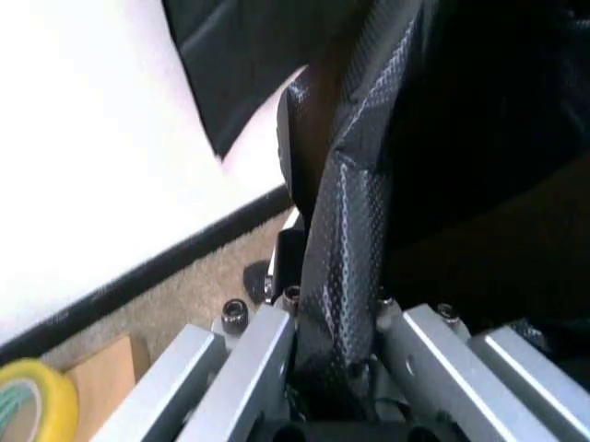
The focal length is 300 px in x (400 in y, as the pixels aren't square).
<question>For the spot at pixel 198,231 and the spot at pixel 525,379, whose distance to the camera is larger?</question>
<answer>spot at pixel 198,231</answer>
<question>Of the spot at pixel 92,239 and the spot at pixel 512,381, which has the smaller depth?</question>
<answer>spot at pixel 512,381</answer>
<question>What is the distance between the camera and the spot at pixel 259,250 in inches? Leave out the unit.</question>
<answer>21.8</answer>
